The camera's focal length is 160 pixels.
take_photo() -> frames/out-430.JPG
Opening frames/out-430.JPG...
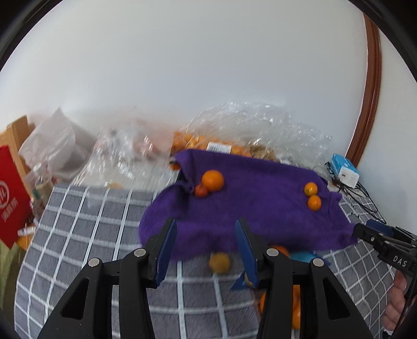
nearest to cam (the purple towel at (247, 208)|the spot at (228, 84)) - the purple towel at (247, 208)
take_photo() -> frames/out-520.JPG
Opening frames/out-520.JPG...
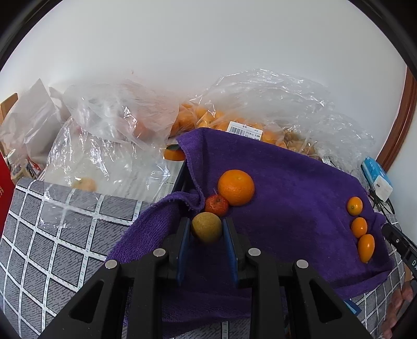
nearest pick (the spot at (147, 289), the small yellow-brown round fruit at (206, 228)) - the spot at (147, 289)
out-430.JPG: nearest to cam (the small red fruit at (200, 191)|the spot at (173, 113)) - the small red fruit at (200, 191)
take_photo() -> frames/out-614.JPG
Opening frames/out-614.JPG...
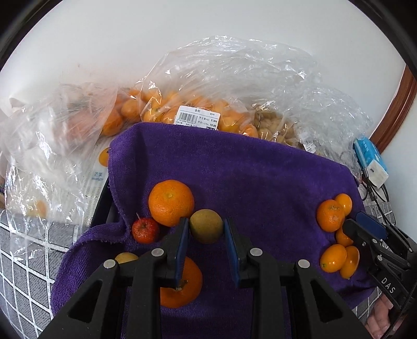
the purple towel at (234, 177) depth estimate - 0.178 meters
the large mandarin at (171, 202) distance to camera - 0.121 meters
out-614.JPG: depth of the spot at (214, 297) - 0.105 meters
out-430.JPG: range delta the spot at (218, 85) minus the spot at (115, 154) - 0.112 meters
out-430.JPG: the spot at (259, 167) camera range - 0.347 meters
